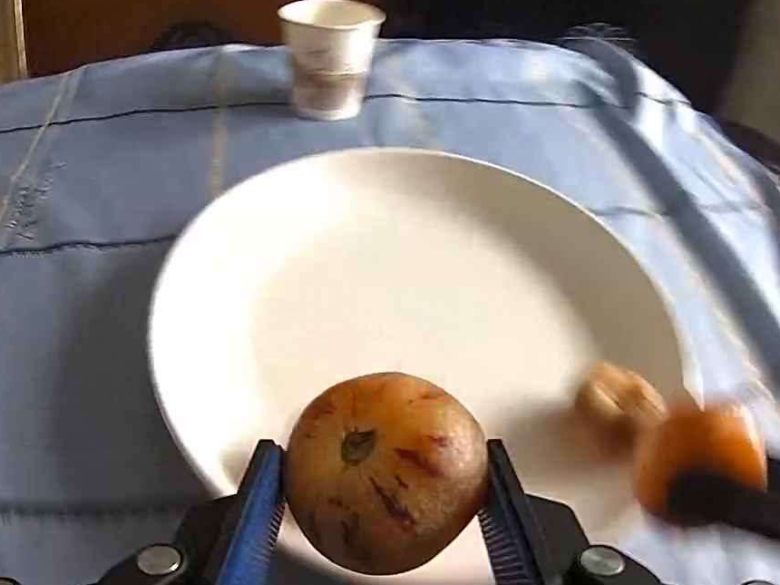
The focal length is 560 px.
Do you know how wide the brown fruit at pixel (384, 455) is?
~4.2 cm

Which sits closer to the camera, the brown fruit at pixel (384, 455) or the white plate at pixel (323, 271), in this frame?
the brown fruit

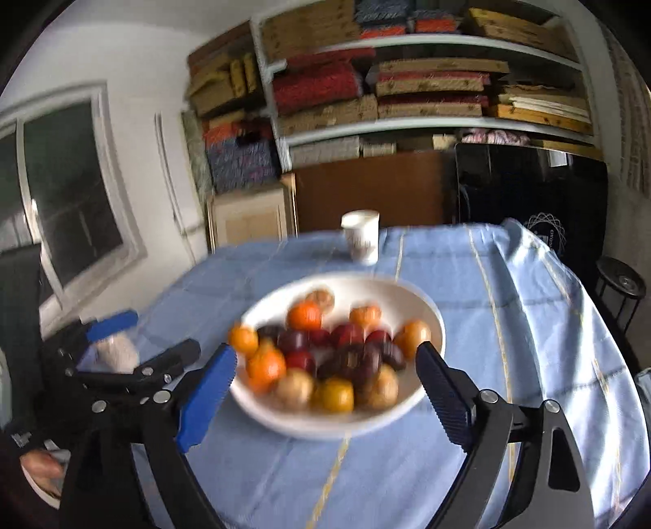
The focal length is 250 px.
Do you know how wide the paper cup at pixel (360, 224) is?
~6.3 cm

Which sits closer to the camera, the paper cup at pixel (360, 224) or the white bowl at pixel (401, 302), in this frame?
the white bowl

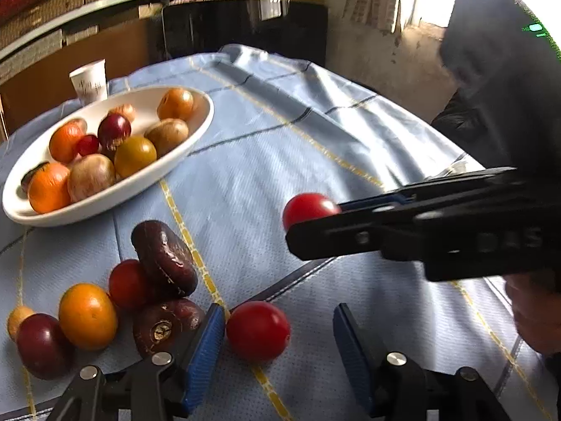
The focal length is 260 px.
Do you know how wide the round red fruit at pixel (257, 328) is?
~3.0 cm

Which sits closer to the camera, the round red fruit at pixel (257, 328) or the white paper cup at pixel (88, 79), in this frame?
the round red fruit

